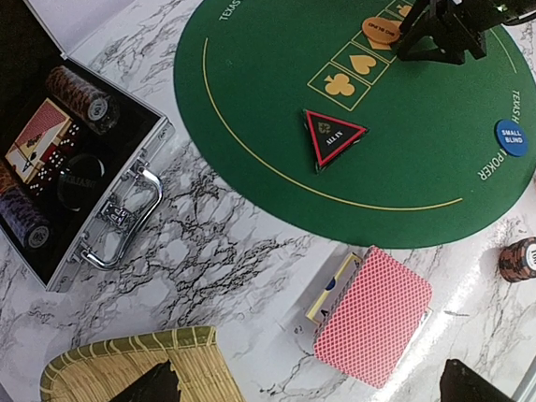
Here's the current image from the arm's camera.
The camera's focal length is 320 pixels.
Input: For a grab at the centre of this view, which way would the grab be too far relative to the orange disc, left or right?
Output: left
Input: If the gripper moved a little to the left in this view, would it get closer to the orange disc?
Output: no
